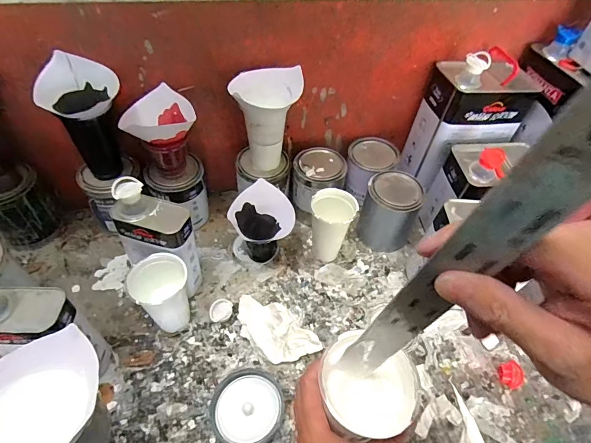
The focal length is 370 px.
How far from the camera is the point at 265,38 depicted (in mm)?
610

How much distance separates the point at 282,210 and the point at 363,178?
0.216 meters

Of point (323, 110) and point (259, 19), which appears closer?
point (259, 19)

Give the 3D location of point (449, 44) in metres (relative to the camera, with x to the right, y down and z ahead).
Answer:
(0.282, -0.325, 0.678)

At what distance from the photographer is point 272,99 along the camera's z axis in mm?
629

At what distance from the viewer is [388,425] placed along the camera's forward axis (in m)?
0.293

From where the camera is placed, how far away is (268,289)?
68.7 cm

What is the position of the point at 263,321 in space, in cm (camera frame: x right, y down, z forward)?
(-5.3, 16.9, 62.1)

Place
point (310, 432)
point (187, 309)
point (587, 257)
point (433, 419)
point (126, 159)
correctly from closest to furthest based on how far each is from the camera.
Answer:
1. point (587, 257)
2. point (310, 432)
3. point (433, 419)
4. point (187, 309)
5. point (126, 159)

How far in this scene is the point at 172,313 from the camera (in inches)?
23.43

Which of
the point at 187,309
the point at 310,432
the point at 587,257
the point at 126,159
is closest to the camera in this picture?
the point at 587,257

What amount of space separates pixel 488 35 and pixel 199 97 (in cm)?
53.9

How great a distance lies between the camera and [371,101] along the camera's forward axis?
74.3cm

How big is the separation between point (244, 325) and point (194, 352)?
0.091 m

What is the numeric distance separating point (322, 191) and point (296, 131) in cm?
17.0

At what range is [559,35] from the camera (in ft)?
2.180

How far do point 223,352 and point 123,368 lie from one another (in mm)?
156

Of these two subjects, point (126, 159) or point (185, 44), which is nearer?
point (185, 44)

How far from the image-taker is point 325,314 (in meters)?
0.659

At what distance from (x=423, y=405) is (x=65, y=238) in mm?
723

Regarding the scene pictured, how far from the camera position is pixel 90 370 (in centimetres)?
33.7

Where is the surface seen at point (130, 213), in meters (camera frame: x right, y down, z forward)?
(-0.248, -0.012, 0.555)

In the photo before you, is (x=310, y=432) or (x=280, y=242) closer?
(x=310, y=432)
